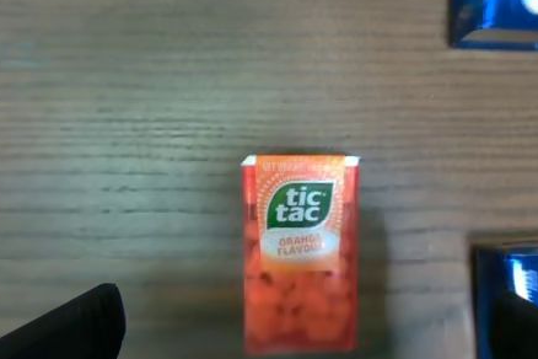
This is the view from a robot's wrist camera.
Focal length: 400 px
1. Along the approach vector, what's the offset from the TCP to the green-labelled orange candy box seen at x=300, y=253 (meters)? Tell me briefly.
The green-labelled orange candy box seen at x=300, y=253: 0.03 m.
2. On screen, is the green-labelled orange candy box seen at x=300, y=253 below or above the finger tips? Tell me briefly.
In the image, the green-labelled orange candy box seen at x=300, y=253 is above the finger tips.
